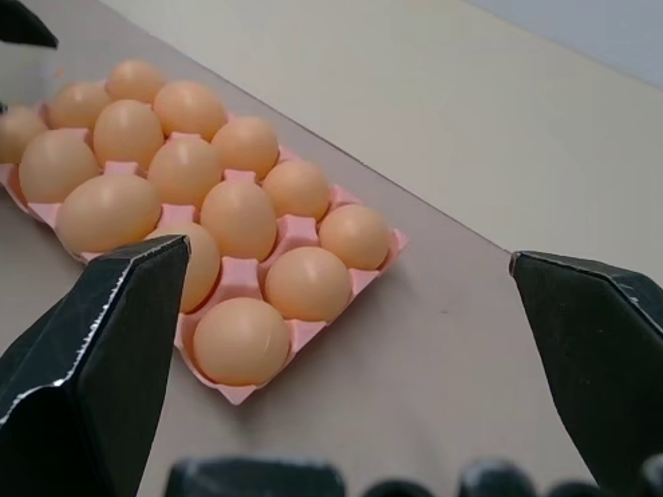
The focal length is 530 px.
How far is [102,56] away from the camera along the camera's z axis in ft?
1.353

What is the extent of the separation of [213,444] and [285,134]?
0.232 metres

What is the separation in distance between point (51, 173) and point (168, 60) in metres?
0.200

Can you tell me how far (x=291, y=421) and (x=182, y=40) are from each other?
357mm

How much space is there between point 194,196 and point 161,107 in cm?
7.9

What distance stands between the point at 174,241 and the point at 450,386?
19.8 centimetres

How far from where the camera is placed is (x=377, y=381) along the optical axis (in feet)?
0.847

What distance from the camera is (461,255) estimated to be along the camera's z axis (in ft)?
1.075

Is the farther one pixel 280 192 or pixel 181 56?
pixel 181 56

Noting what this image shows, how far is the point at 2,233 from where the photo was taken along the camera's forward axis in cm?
27.7

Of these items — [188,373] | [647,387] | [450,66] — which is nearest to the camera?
[647,387]

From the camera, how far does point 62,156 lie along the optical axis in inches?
10.69

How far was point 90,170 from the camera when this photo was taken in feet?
0.914

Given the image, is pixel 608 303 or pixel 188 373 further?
pixel 188 373

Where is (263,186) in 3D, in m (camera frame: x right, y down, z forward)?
(-0.038, -0.034, 0.291)

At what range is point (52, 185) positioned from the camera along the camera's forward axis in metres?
0.261

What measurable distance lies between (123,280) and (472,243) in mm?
290

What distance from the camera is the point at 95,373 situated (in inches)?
2.38

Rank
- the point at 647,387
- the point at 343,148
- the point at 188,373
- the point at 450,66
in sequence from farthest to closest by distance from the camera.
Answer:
the point at 450,66 → the point at 343,148 → the point at 188,373 → the point at 647,387

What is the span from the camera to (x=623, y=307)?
0.071m

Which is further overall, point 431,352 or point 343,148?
point 343,148

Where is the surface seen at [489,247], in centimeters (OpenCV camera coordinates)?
(9.9, -0.1, 33.6)

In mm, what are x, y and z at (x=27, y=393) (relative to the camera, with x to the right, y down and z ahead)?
(-32, 15, 56)
